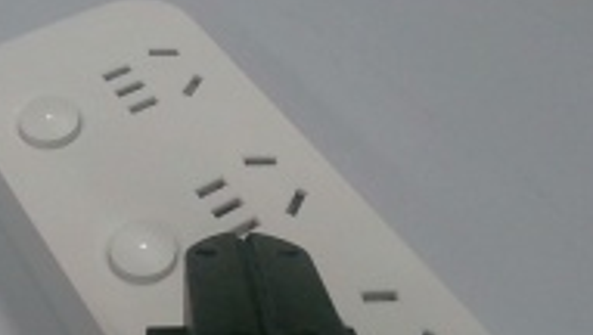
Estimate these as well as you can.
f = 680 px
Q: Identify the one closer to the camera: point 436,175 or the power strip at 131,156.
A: the power strip at 131,156
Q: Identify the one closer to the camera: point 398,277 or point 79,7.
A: point 398,277
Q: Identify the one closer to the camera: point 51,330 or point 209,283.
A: point 209,283
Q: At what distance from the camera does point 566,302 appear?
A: 19.3 cm
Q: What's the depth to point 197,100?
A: 16.9 cm
